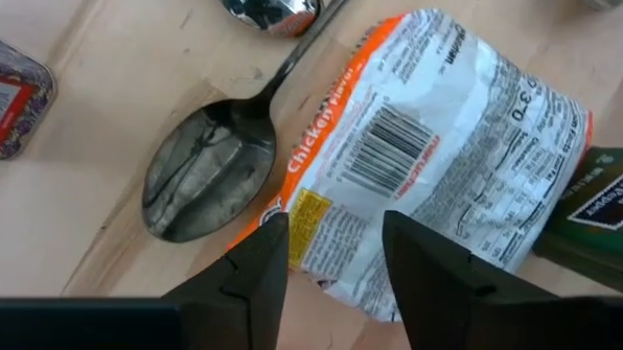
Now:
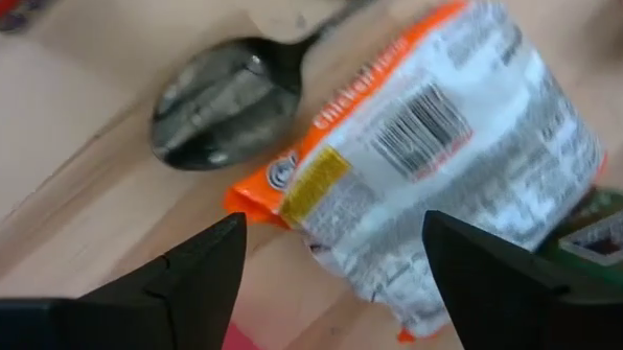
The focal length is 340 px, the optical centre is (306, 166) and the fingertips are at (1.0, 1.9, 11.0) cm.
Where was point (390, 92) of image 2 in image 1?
[348, 122]
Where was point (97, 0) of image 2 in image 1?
[76, 107]
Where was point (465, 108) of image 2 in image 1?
[424, 117]
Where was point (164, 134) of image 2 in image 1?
[156, 215]
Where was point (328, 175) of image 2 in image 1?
[312, 214]
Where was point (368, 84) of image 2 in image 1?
[328, 119]
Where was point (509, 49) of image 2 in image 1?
[452, 49]
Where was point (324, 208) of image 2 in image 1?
[318, 246]
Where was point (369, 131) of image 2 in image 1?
[337, 164]
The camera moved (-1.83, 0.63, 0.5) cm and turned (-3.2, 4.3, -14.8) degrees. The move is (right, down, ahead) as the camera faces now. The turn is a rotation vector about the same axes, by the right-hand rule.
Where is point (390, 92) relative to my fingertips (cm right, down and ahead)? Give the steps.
In image 1: (348, 122)
Lens distortion: small
Corrected for the turn = (348, 122) rotated by (3.2, -4.3, 14.8) degrees = (335, 112)
Shift in x = 335 - 390 = -55 px
Pixels from centre = 335 - 306 = 29 px
Depth = (focal length * move right - pixels from centre * move ahead) / shift = (340 * (-1.83) - 29 * 0.5) / (-55) = (-622.2 - 14.5) / (-55) = -636.7 / (-55) = 11.6 cm
Right of the camera = (x - centre x) * depth / focal length = (390 - 306) * 11.6 / 340 = 2.9 cm
Down from the camera = (y - centre y) * depth / focal length = (92 - 166) * 11.6 / 340 = -2.5 cm
From the fingertips = (right, down, depth) - fingertips = (2.9, -2.5, 11.6) - (1.0, 1.9, 11.0) = (1.9, -4.4, 0.6) cm
Between the fingers? no
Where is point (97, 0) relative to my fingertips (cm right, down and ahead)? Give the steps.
In image 1: (76, 107)
Lens distortion: small
Corrected for the turn = (76, 107) rotated by (3.2, -4.3, 14.8) degrees = (60, 19)
Shift in x = 60 - 97 = -37 px
Pixels from centre = 60 - 306 = -246 px
Depth = (focal length * move right - pixels from centre * move ahead) / shift = (340 * (-1.83) - (-246) * 0.5) / (-37) = (-622.2 - (-123)) / (-37) = -499.2 / (-37) = 13.5 cm
Right of the camera = (x - centre x) * depth / focal length = (97 - 306) * 13.5 / 340 = -8.3 cm
Down from the camera = (y - centre y) * depth / focal length = (0 - 166) * 13.5 / 340 = -6.6 cm
From the fingertips = (right, down, depth) - fingertips = (-8.3, -6.6, 13.5) - (1.0, 1.9, 11.0) = (-9.3, -8.5, 2.5) cm
Between the fingers? no
